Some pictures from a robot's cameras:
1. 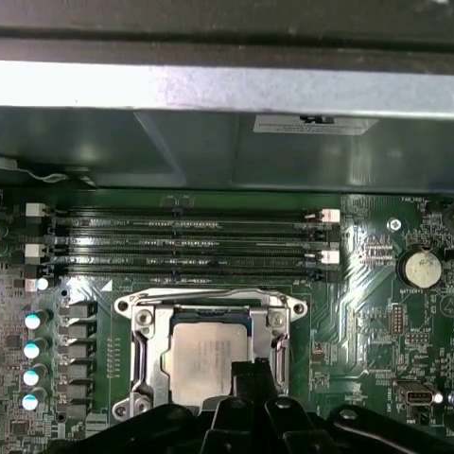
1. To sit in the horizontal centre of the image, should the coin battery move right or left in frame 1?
Left.
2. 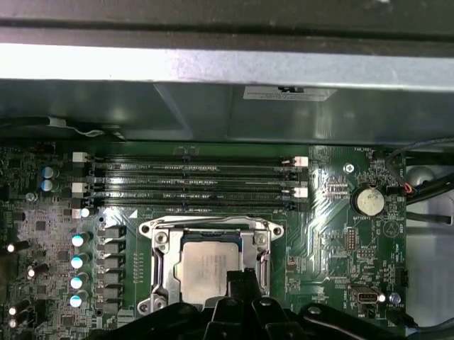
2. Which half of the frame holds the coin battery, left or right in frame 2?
Right.
